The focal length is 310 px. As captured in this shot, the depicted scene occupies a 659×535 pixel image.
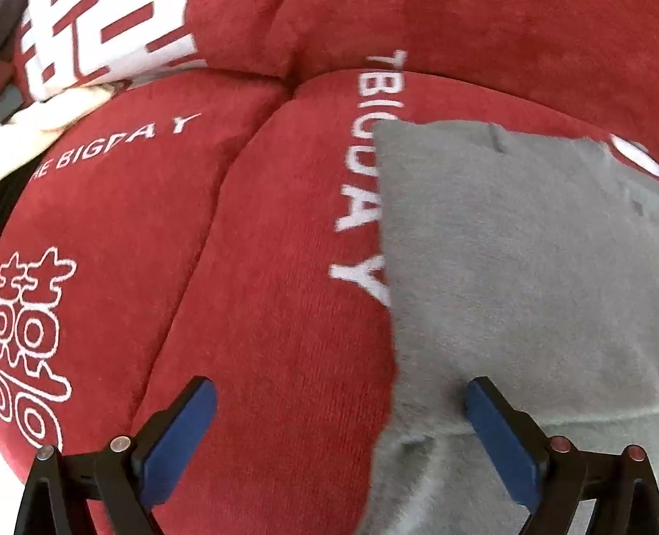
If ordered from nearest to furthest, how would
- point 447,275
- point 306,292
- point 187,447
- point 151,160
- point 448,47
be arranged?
1. point 187,447
2. point 447,275
3. point 306,292
4. point 448,47
5. point 151,160

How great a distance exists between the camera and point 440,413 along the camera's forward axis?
0.330 feet

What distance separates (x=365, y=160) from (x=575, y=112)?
0.635 ft

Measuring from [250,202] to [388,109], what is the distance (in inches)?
4.70

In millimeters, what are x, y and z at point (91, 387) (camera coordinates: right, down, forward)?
(-167, 79, 155)

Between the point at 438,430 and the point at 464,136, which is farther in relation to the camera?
the point at 464,136

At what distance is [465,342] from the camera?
0.366 ft

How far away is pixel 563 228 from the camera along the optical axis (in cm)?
12.9

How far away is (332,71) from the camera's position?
9.41 inches

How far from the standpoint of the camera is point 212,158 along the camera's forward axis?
22.1 cm

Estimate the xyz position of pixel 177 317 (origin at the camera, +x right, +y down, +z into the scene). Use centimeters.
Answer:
(-9.5, 3.0, 17.5)

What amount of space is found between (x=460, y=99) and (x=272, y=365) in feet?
0.73

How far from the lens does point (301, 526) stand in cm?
10.5

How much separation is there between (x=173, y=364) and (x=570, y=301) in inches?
8.55

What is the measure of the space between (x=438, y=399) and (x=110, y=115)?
1.315ft

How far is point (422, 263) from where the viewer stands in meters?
0.13

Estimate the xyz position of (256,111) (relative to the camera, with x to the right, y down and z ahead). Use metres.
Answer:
(-0.066, -0.141, 0.247)

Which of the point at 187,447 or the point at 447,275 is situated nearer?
the point at 187,447

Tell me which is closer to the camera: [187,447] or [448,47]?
[187,447]

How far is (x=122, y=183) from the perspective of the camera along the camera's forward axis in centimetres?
21.2

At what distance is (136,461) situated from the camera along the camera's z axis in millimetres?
56

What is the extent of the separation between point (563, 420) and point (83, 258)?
1.053 ft

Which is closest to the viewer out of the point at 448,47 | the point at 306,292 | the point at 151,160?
the point at 306,292
